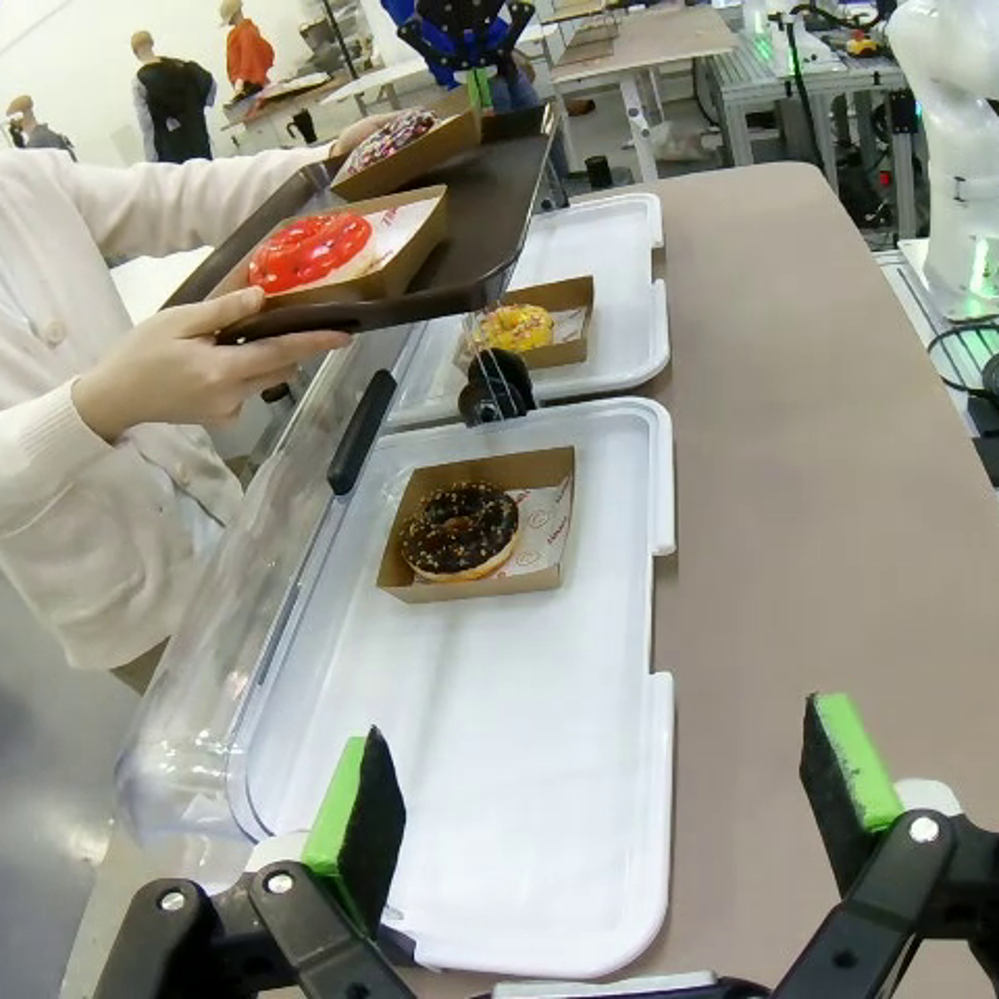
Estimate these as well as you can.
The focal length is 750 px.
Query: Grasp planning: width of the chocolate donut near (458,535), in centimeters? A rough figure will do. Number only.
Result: 9
